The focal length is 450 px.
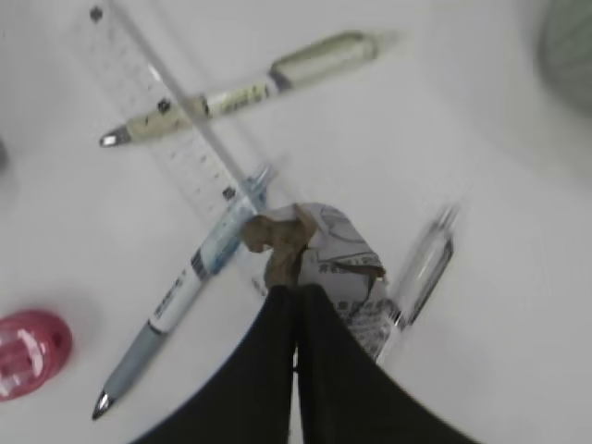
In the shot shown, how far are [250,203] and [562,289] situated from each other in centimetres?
16.1

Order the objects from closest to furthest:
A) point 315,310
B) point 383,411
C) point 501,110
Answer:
point 383,411 → point 315,310 → point 501,110

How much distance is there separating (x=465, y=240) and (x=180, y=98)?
15.8cm

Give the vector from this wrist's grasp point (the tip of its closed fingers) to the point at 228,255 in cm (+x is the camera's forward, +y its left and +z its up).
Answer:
(10.4, 3.4, 0.0)

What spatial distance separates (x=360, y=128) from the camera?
8.83 inches

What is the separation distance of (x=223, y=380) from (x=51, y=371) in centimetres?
18.7

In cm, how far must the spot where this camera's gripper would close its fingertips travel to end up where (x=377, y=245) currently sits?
11.5

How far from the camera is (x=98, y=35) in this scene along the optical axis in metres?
0.22

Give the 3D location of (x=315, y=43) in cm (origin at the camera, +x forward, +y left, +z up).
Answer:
(22.1, -0.9, 7.8)

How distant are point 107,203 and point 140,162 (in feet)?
0.09

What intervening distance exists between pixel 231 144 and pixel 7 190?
115mm

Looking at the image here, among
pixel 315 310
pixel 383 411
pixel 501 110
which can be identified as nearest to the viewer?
pixel 383 411

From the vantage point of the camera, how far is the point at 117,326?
0.764 ft

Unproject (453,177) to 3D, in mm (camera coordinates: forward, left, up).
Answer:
(225, -77, 14)

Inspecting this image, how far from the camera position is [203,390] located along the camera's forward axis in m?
0.07

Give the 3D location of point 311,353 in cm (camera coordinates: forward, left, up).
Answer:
(8.6, -0.2, -2.8)

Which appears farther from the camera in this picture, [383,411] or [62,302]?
[62,302]

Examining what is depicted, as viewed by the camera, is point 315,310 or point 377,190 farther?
point 377,190

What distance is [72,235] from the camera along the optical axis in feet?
0.76

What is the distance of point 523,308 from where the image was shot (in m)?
0.23

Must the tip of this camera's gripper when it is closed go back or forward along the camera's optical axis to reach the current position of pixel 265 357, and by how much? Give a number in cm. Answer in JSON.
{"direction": "back", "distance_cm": 3.8}

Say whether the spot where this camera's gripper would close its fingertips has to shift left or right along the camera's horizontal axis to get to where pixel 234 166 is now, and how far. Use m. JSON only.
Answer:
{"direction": "left", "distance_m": 0.030}

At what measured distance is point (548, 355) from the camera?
230 millimetres

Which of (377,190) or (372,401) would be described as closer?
(372,401)

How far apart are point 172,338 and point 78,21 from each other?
0.16 m

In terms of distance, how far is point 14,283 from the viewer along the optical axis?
0.763ft

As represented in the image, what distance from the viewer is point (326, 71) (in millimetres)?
216
